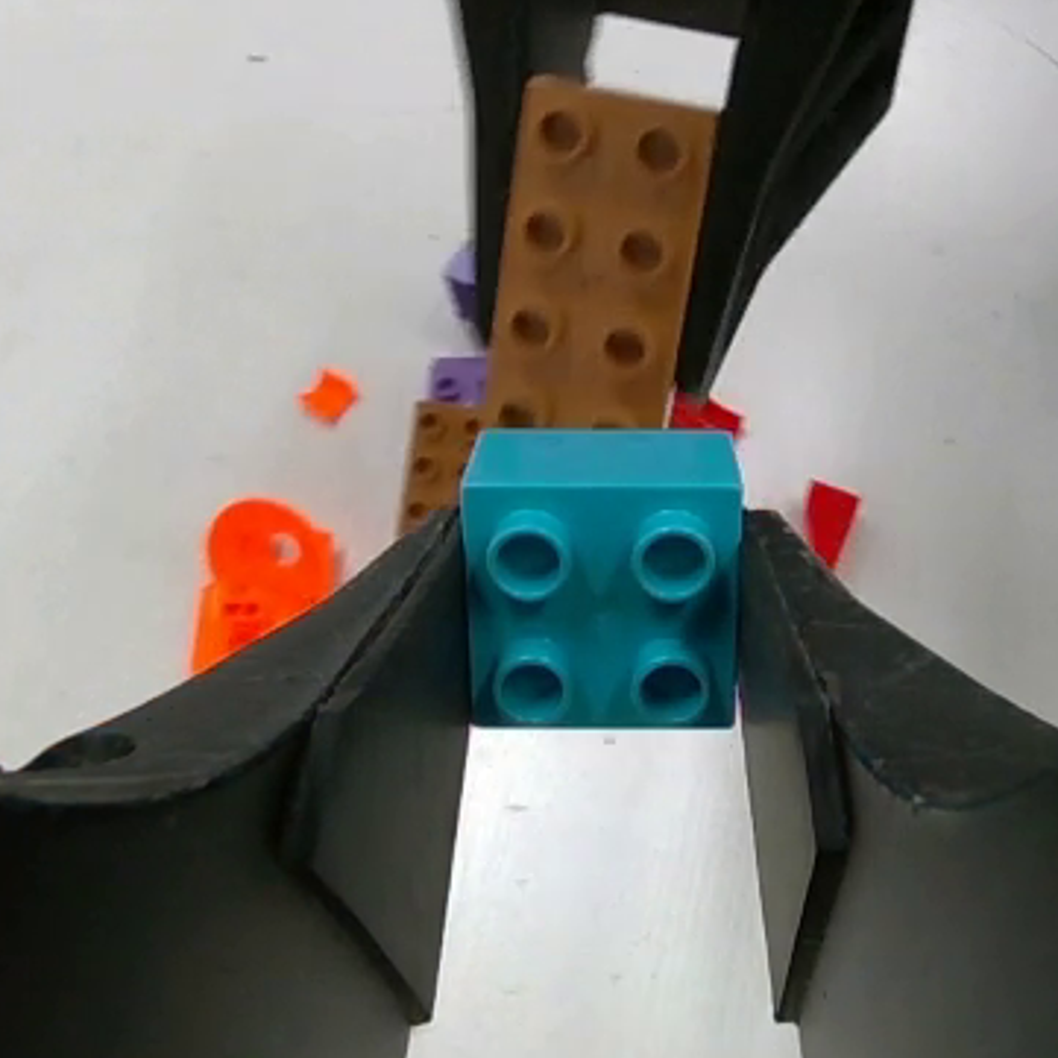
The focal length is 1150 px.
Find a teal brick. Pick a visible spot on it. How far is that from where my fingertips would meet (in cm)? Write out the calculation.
Where the fingertips would meet: at (602, 534), depth: about 14.9 cm
Teal brick: at (602, 537), depth: about 12.8 cm
Ahead = object depth - fingertip depth = 12.8 - 14.9 = -2.1 cm
Right of the fingertips: about 0.1 cm
Down from the fingertips: about -0.2 cm
Distance = sqrt(ahead^2 + right^2 + down^2) = sqrt((-2.1)^2 + 0.1^2 + (-0.2)^2) = 2.1 cm
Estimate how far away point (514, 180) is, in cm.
19.3
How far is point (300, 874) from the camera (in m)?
0.074
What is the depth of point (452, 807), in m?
0.127
